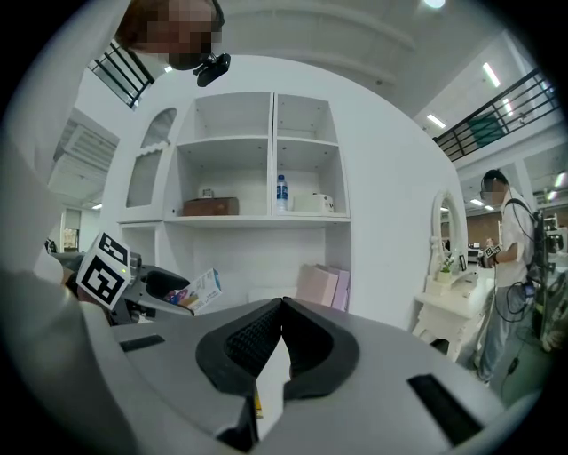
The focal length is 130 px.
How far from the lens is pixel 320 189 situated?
67.4 centimetres

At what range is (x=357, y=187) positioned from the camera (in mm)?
685

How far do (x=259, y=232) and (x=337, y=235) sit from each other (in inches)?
14.69

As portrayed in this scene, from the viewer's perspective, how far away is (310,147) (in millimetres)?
499

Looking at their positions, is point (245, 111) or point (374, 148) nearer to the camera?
point (245, 111)

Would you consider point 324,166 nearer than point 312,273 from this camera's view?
No

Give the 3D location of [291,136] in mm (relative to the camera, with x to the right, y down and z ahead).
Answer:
(46, -556, 706)

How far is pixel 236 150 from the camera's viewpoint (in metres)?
0.506

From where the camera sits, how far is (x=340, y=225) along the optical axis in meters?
0.531

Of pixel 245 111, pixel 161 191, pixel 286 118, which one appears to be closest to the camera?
pixel 161 191

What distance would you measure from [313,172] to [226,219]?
0.526m

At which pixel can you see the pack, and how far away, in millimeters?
[205,289], 216 millimeters

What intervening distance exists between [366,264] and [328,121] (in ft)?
2.506

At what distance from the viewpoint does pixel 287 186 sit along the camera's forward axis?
2.077 ft

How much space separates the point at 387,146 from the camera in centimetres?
74.2

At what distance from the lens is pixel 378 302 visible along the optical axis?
653mm

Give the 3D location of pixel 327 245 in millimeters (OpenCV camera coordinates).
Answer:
(219, 83, 657)

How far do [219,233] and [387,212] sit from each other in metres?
0.969
